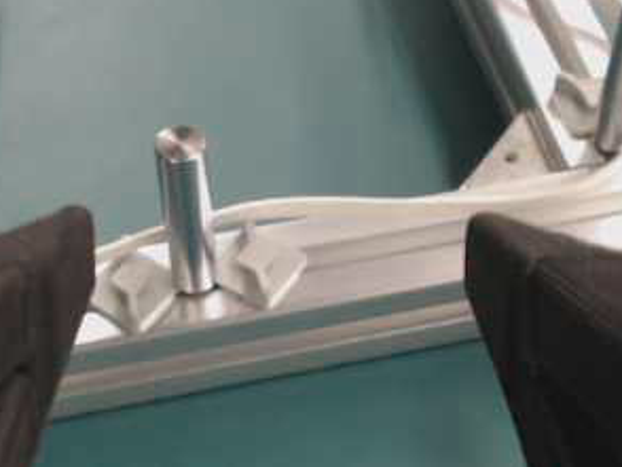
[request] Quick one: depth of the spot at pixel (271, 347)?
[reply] The depth at the spot at pixel (271, 347) is 357 millimeters.
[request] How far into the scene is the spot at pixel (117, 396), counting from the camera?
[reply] The depth of the spot at pixel (117, 396) is 355 millimeters.
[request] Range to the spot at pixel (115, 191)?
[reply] The spot at pixel (115, 191) lies at roughly 412 millimeters from the camera.
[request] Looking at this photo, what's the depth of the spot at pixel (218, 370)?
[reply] The distance from the camera to the spot at pixel (218, 370) comes out to 357 millimeters.
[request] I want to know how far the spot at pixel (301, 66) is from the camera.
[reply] Seen from the camera, the spot at pixel (301, 66) lies at a depth of 449 millimeters.
